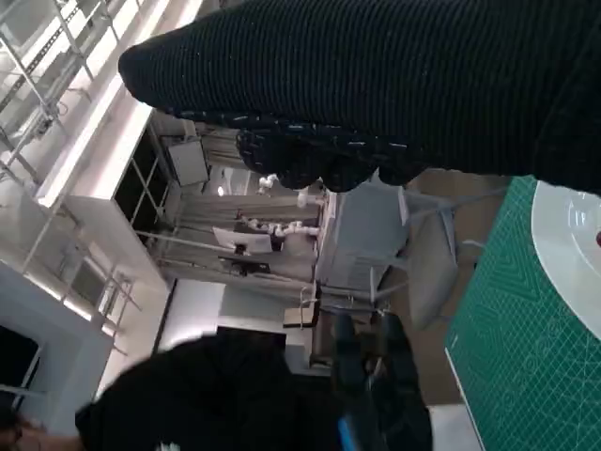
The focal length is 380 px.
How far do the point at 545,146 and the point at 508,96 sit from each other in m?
0.010

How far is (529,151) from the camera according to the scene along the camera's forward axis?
0.064m

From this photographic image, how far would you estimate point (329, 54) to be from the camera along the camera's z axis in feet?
0.228

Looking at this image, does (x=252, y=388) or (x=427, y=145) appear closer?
(x=427, y=145)

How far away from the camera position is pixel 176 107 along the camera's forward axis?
0.086m

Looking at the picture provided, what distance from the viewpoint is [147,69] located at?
3.33 inches

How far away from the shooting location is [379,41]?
0.066 meters

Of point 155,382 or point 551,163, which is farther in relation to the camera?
point 155,382

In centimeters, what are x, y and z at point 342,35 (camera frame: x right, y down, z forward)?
(0.8, -3.4, 6.8)

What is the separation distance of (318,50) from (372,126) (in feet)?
0.056

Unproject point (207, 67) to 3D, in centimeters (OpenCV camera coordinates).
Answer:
(-1.9, -3.3, 7.8)

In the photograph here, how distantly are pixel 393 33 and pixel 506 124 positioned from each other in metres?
0.025

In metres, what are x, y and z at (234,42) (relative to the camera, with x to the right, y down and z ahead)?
(-0.013, -0.036, 0.076)

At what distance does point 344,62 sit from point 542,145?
0.036m

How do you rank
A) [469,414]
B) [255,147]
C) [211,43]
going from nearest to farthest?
[211,43], [255,147], [469,414]

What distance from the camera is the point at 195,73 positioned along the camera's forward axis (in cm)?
8.0

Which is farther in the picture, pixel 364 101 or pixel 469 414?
pixel 469 414

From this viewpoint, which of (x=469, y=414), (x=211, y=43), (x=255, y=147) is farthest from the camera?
(x=469, y=414)

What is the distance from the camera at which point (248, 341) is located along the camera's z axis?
699mm

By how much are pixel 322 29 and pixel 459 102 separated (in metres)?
0.028

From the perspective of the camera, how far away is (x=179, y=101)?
8.4 centimetres

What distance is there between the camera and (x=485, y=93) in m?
0.061
